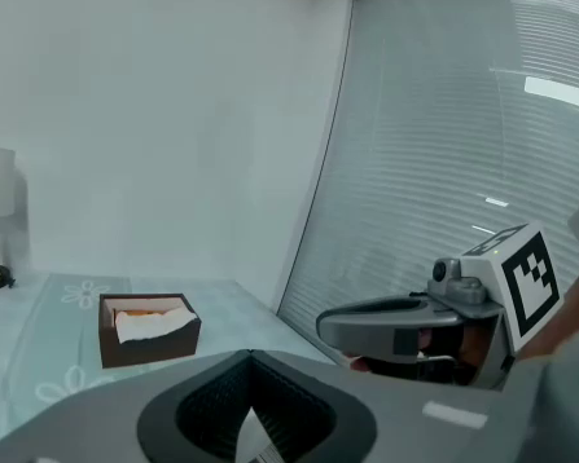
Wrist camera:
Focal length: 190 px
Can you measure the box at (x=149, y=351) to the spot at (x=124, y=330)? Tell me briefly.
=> I'd say 7.9 centimetres.
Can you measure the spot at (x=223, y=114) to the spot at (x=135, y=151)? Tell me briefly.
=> I'd say 36.3 centimetres.
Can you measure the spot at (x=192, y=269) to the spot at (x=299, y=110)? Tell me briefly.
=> I'd say 82.4 centimetres.
